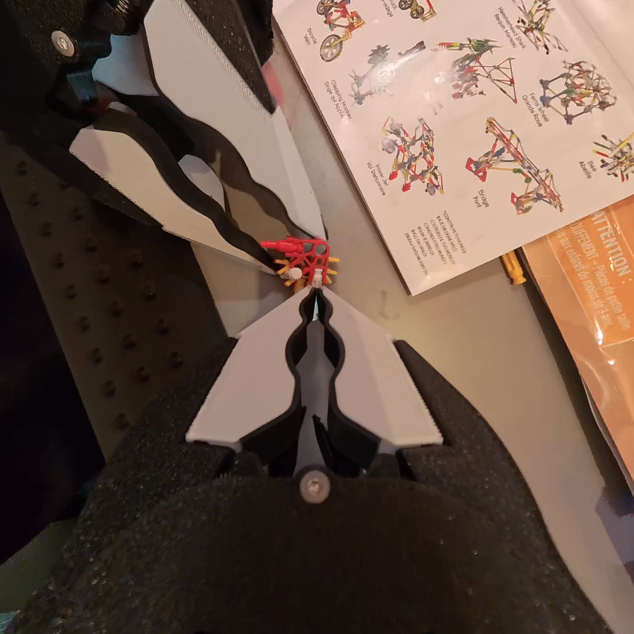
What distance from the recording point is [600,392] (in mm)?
137

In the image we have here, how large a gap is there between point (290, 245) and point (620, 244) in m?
0.168

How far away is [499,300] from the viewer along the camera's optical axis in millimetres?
157

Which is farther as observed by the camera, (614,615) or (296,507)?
(614,615)

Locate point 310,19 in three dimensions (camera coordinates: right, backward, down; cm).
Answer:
(-0.4, -15.8, -17.7)

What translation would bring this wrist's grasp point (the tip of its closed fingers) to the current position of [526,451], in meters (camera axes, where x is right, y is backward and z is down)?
(0.121, -0.002, 0.093)

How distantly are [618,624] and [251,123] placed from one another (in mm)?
315

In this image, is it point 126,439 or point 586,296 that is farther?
point 586,296

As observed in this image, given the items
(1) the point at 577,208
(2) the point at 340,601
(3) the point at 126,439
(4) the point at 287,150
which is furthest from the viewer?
(1) the point at 577,208

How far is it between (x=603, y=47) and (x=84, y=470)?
1.461 feet

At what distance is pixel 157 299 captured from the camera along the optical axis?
0.525ft

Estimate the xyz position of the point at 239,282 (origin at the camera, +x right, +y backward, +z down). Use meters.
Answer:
(-0.051, -0.174, -0.023)

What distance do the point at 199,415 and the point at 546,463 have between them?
7.58 inches

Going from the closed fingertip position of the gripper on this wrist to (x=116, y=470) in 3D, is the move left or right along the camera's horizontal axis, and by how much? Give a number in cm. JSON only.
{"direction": "left", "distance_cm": 4.4}

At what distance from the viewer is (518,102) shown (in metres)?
0.140

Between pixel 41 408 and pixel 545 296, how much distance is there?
329 millimetres

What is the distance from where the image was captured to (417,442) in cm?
6.4

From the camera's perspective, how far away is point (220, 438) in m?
0.064

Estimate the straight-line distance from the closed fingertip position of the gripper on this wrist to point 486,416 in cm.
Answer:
12.4

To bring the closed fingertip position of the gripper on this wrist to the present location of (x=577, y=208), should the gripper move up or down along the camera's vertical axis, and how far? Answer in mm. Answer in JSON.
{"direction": "up", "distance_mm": 41}

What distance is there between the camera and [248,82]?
3.62 inches

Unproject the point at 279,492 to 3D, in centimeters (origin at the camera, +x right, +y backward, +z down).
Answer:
(-0.7, -5.0, 3.3)

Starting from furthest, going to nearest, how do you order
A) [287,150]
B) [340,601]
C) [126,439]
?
1. [287,150]
2. [126,439]
3. [340,601]

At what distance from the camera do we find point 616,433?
0.135m

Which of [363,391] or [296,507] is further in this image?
[363,391]

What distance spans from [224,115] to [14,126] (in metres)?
0.077

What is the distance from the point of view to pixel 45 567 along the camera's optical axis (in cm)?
29.9
